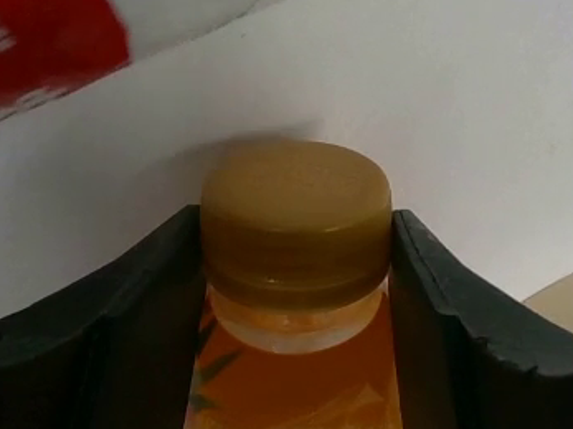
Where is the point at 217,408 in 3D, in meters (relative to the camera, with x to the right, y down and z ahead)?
(-0.014, 0.038, 0.134)

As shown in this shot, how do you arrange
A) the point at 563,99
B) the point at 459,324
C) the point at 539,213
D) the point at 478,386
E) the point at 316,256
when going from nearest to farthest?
the point at 478,386, the point at 459,324, the point at 316,256, the point at 563,99, the point at 539,213

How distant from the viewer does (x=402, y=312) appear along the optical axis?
0.387 ft

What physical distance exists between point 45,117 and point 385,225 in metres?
0.076

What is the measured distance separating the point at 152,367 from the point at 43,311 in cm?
2.0

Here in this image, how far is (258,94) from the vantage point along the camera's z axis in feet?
0.498

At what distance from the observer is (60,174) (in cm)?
15.0

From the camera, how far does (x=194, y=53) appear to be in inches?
5.55

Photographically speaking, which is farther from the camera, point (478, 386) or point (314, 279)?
point (314, 279)

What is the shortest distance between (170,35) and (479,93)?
0.361ft

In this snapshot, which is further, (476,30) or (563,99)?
(563,99)

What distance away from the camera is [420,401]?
0.097 m

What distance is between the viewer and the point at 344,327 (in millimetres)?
130

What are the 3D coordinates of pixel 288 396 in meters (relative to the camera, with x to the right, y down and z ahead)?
(0.001, 0.035, 0.132)

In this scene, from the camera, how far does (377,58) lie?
0.509ft

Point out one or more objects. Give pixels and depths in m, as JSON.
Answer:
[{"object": "orange bottle", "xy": [294, 406], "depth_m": 0.132}]

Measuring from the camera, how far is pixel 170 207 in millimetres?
164
